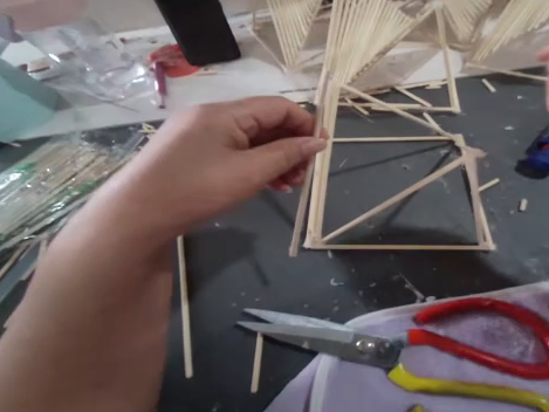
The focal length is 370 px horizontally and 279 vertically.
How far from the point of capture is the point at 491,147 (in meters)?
0.343

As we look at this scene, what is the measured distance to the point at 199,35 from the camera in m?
0.493

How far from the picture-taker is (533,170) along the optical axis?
1.041 feet

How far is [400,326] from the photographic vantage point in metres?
0.289

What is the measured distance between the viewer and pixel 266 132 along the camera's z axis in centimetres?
21.2

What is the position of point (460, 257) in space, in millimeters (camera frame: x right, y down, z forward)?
(158, 59, 306)

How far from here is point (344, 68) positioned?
1.235ft

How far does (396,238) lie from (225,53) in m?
0.417

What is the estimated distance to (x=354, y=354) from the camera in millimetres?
291

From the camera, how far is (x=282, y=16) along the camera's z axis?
1.406ft

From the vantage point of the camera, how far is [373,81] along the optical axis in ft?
1.433

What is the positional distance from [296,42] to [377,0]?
0.420 feet

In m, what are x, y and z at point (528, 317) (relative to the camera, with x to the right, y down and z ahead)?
(0.187, 0.110, 0.265)

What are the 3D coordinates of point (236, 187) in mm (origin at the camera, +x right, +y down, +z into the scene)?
(-17, -13, 188)

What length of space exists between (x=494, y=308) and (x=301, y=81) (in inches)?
15.28

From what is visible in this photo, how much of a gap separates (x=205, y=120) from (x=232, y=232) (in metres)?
0.227
